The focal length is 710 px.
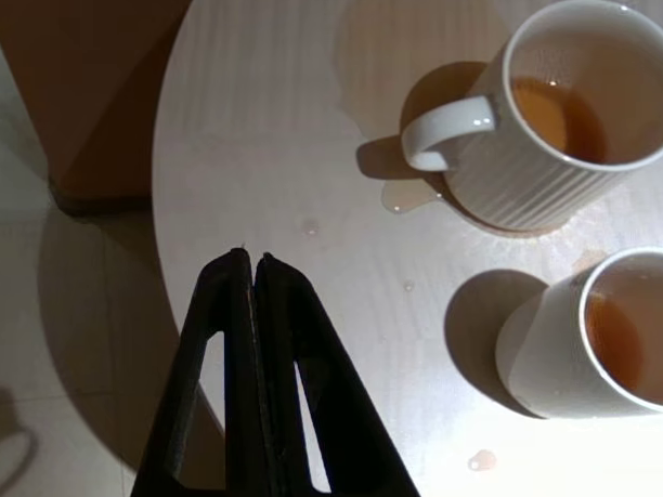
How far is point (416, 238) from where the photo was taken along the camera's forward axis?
0.456 metres

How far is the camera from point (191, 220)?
426 millimetres

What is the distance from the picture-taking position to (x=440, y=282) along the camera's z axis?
0.450m

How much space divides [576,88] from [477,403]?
0.638 ft

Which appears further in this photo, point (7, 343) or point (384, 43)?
point (7, 343)

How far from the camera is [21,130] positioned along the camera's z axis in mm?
1204

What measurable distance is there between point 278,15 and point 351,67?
61mm

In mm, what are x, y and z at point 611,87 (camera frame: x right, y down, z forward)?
(153, -89, 448)

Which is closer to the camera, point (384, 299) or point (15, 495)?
point (384, 299)

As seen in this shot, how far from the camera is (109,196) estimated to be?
115.6 cm

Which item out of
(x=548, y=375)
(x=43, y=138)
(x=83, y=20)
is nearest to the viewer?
(x=548, y=375)

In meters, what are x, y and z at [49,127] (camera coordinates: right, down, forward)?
(-0.387, -0.168, 0.936)

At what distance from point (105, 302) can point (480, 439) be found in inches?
34.01

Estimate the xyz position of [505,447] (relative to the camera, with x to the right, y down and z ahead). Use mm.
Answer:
(97, 115, 423)

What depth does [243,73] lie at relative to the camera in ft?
1.550

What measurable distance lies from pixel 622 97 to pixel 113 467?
3.023 ft

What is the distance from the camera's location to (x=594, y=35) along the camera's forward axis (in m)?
0.433

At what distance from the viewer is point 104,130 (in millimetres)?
963

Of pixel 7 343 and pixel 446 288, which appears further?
pixel 7 343

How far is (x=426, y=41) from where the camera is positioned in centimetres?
49.6

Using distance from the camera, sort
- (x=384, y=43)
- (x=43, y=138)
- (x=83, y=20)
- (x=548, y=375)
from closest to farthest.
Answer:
(x=548, y=375), (x=384, y=43), (x=83, y=20), (x=43, y=138)

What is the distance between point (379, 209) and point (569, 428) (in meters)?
0.168

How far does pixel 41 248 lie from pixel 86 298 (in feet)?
0.387
